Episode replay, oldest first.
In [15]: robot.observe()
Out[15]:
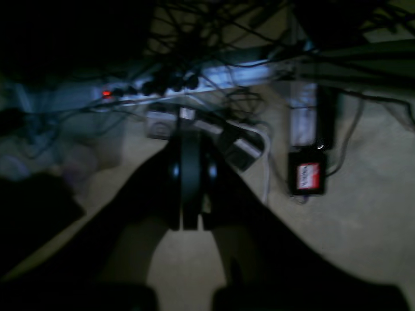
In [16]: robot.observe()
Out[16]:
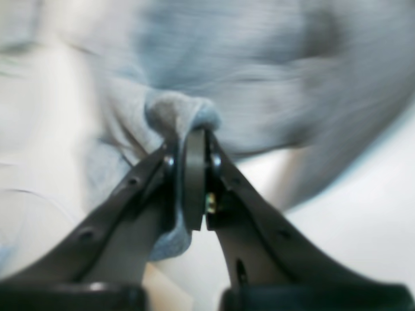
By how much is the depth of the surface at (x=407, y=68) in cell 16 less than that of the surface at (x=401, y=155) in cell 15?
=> 13.1 cm
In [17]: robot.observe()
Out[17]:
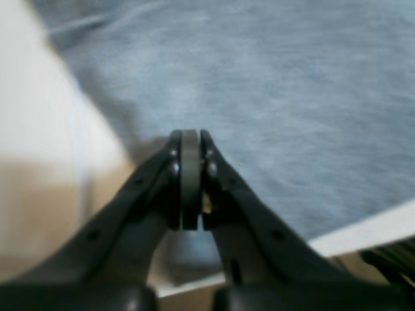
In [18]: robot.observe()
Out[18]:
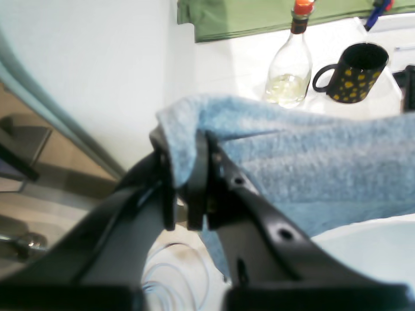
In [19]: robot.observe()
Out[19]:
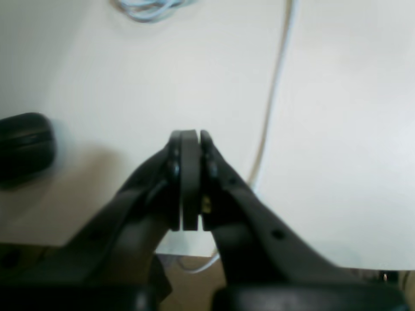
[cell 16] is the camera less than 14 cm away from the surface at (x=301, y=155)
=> no
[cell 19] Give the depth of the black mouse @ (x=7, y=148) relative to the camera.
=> around 21.1 cm
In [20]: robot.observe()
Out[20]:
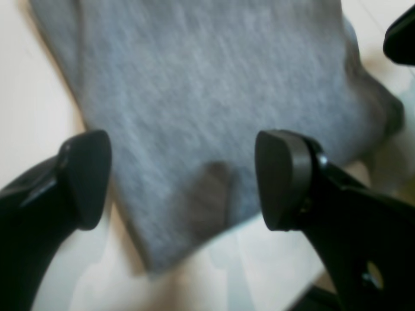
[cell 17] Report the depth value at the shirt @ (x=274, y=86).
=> around 14.2 cm
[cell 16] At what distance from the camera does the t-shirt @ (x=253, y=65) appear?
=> around 23.2 cm
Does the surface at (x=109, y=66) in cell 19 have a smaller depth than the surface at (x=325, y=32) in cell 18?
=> yes
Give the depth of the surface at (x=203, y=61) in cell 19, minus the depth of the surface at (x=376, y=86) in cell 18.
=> -35.0 cm
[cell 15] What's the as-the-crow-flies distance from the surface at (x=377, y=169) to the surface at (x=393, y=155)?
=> around 2.6 cm
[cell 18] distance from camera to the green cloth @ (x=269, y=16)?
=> around 74.5 cm
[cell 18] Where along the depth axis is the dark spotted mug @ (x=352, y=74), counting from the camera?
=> around 49.3 cm
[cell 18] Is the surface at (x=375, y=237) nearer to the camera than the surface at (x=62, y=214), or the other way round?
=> the surface at (x=375, y=237)
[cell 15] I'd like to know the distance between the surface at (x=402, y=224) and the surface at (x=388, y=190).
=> around 6.7 cm
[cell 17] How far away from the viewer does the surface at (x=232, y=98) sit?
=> around 14.2 cm
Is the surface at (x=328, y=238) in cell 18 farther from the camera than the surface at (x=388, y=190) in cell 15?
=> yes
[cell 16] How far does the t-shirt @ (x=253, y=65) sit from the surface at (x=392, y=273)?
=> around 20.4 cm
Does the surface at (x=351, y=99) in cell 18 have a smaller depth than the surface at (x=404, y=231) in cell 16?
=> no
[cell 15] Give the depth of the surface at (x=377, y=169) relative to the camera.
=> around 33.9 cm
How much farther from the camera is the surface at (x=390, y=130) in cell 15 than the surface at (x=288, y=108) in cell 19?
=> 12.1 cm
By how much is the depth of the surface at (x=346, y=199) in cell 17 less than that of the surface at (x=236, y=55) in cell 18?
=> 54.5 cm
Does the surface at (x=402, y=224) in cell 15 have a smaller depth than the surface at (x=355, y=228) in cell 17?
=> no
